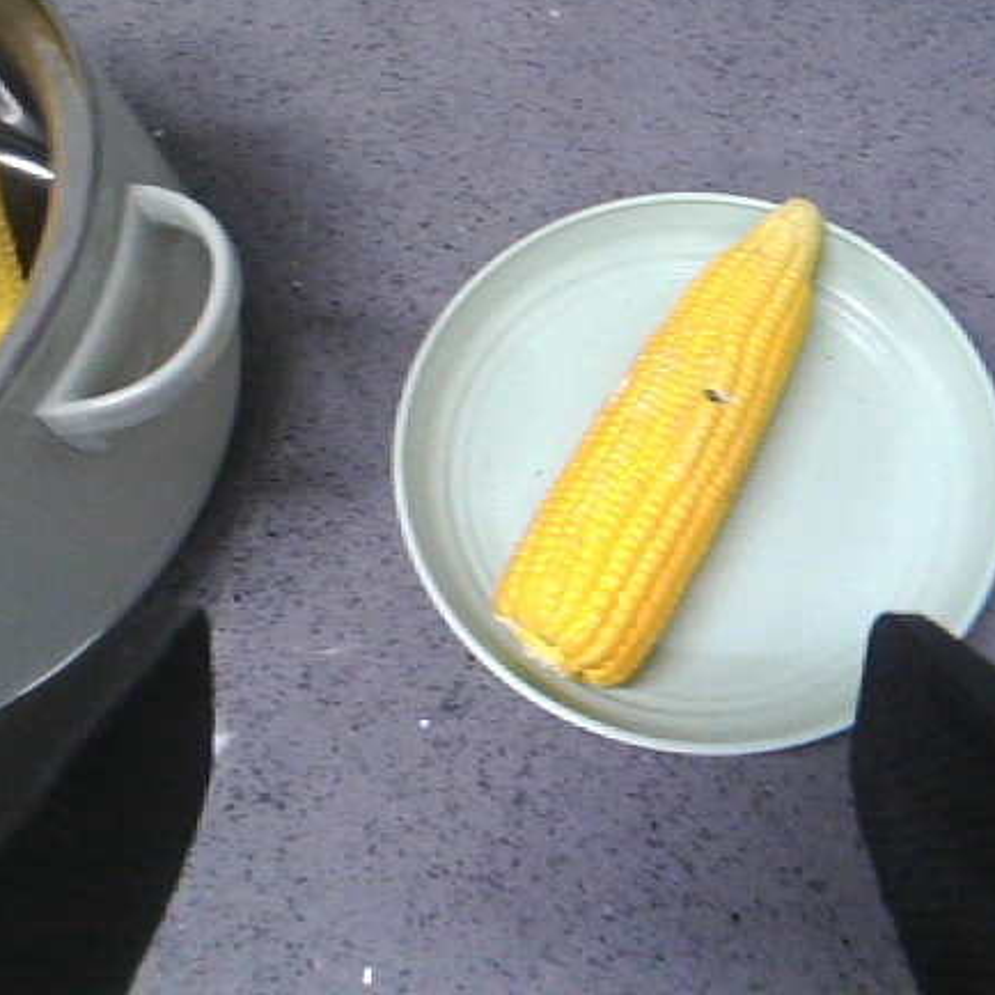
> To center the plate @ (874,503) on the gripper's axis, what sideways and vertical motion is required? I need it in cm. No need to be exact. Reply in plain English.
The alignment correction needed for the plate @ (874,503) in gripper coordinates is 11 cm to the right and 9 cm down.
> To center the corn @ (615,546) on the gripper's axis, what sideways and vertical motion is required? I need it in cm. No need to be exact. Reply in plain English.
Aligning the claw with the corn @ (615,546) in the gripper's own frame takes 2 cm to the right and 8 cm down.
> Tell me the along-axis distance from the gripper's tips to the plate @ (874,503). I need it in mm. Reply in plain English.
Depth-wise, along the approach, the plate @ (874,503) lies in front of the fingers by 232 mm.
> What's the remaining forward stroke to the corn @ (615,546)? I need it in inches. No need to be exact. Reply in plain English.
Depth-wise, along the approach, the corn @ (615,546) lies in front of the fingers by 7 in.
